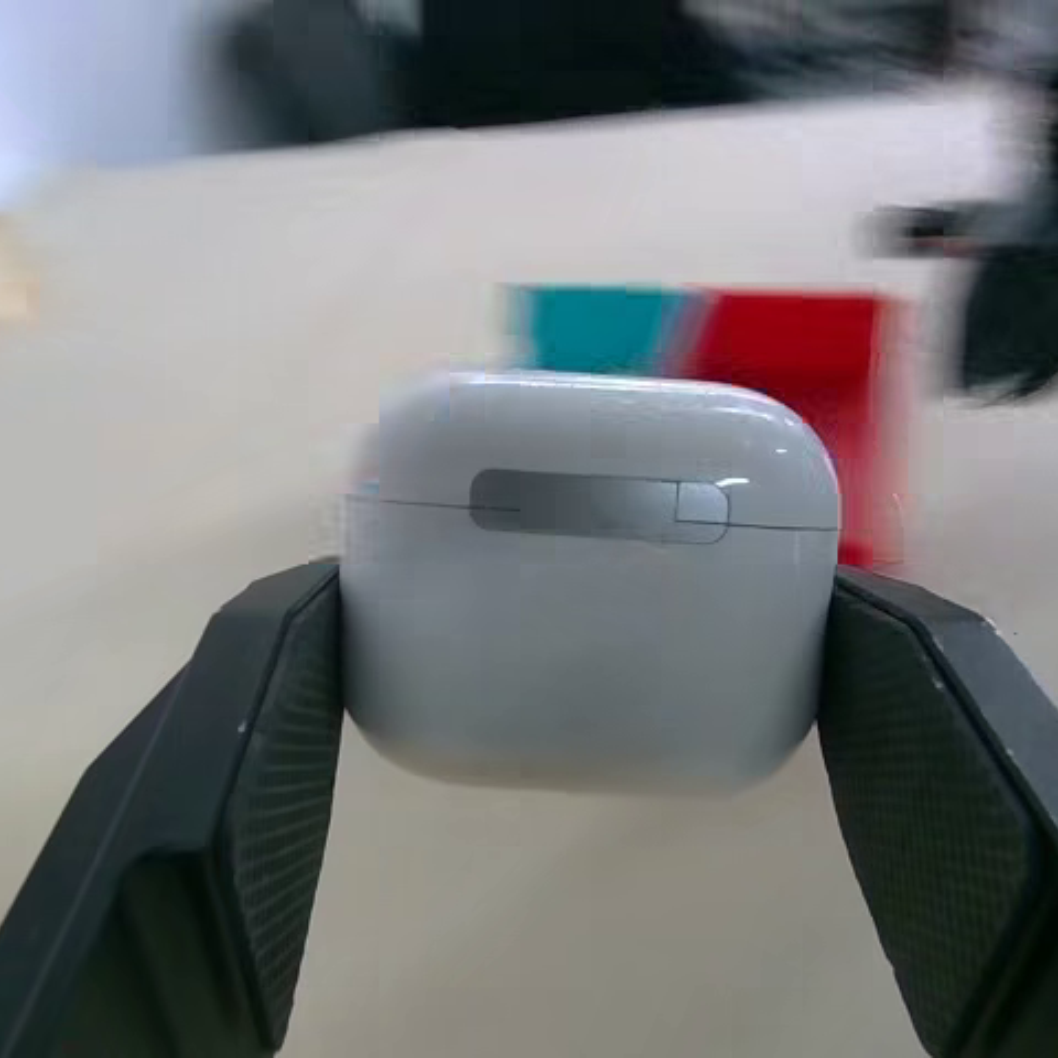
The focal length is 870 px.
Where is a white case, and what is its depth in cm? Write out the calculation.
Pixel: (591, 563)
Edge pixels: (342, 567), (830, 596)
Size in pixels = sqrt((830 - 342)**2 + (596 - 567)**2) = 489 px
Physical size ~ 5.0 cm
Distance from the camera = focal length * physical size / size in pixels = 870 * 5.0 / 489 = 8.9 cm
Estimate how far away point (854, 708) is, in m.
0.09
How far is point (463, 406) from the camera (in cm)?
8.7
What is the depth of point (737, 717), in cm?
8.7
